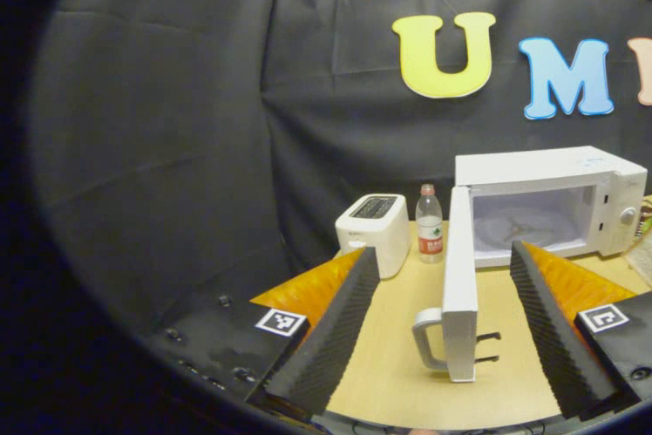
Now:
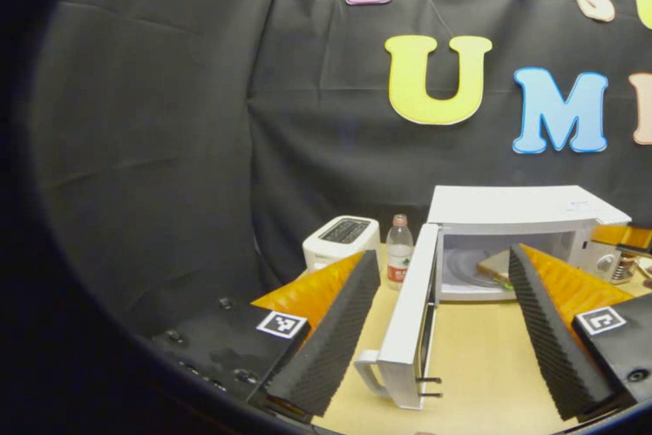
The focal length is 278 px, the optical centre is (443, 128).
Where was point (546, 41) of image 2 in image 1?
[545, 13]
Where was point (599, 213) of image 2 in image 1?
[616, 166]
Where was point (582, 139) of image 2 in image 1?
[590, 102]
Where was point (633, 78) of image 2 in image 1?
[632, 43]
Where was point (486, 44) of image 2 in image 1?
[490, 18]
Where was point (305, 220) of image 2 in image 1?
[330, 206]
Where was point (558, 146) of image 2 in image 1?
[567, 111]
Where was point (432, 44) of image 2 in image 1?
[438, 22]
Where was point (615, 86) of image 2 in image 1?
[616, 51]
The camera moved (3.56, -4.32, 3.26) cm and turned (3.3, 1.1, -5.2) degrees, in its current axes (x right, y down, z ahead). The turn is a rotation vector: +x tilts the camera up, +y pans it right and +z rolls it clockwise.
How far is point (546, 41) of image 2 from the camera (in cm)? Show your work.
Match in image 1: (545, 13)
Lens distortion: too large to triangulate
Depth by eye ~ 93.4 cm
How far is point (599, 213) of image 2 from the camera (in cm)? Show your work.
Match in image 1: (616, 166)
Lens distortion: too large to triangulate
Depth by eye ~ 51.5 cm
